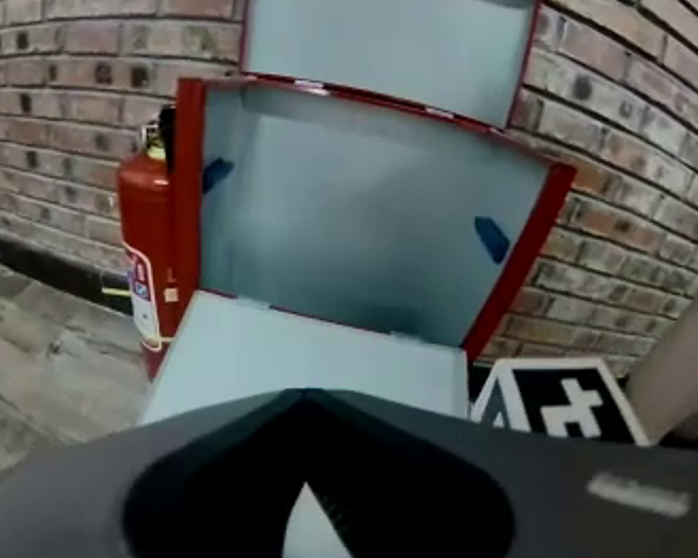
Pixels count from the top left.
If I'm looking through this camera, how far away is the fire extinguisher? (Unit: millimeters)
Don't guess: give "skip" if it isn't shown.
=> 335 millimetres
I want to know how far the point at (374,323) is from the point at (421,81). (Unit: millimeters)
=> 388 millimetres
